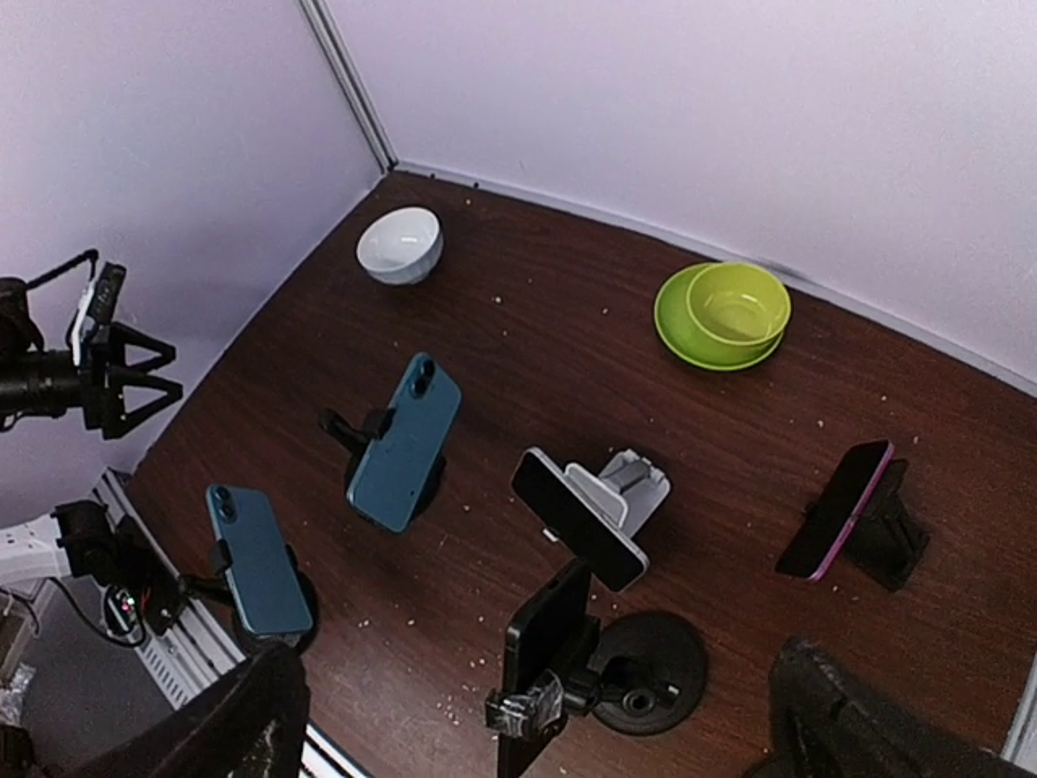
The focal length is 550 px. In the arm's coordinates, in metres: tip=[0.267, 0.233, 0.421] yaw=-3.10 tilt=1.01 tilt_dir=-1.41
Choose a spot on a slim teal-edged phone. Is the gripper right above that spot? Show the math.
Slim teal-edged phone: at (401, 462)
Spot straight below the gripper: (605, 694)
Error right in the picture ≈ -0.161 m
Error up in the picture ≈ 0.187 m
Picture right, in the arm's axes = (cos(yaw), sin(yaw)) = (cos(-3.10), sin(-3.10)) = (-0.999, -0.042)
Picture up, in the arm's axes = (-sin(yaw), cos(yaw)) = (0.042, -0.999)
Move = error right × picture right + error up × picture up = -0.161 × (-0.999, -0.042) + 0.187 × (0.042, -0.999) = (0.169, -0.180) m
Target = tip + move = (0.267, 0.233) + (0.169, -0.180) = (0.436, 0.053) m
Distance to move = √(0.169² + (-0.180)²) = 0.247 m
Lined up (within 0.02 m)? 0.247 ≥ 0.02, so no
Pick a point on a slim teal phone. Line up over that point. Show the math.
Slim teal phone: at (261, 574)
Spot straight below the gripper: (605, 694)
Error right in the picture ≈ -0.285 m
Error up in the picture ≈ 0.090 m
Picture right, in the arm's axes = (cos(yaw), sin(yaw)) = (cos(-3.10), sin(-3.10)) = (-0.999, -0.042)
Picture up, in the arm's axes = (-sin(yaw), cos(yaw)) = (0.042, -0.999)
Move = error right × picture right + error up × picture up = -0.285 × (-0.999, -0.042) + 0.090 × (0.042, -0.999) = (0.288, -0.078) m
Target = tip + move = (0.267, 0.233) + (0.288, -0.078) = (0.555, 0.155) m
Distance to move = √(0.288² + (-0.078)²) = 0.298 m
Lined up before the move (within 0.02 m)? 0.298 ≥ 0.02, so no
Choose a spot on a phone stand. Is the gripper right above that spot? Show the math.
Phone stand: at (329, 425)
Spot straight below the gripper: (605, 694)
Error right in the picture ≈ -0.231 m
Error up in the picture ≈ 0.224 m
Picture right, in the arm's axes = (cos(yaw), sin(yaw)) = (cos(-3.10), sin(-3.10)) = (-0.999, -0.042)
Picture up, in the arm's axes = (-sin(yaw), cos(yaw)) = (0.042, -0.999)
Move = error right × picture right + error up × picture up = -0.231 × (-0.999, -0.042) + 0.224 × (0.042, -0.999) = (0.240, -0.214) m
Target = tip + move = (0.267, 0.233) + (0.240, -0.214) = (0.507, 0.019) m
Distance to move = √(0.240² + (-0.214)²) = 0.322 m
Lined up (within 0.02 m)? 0.322 ≥ 0.02, so no
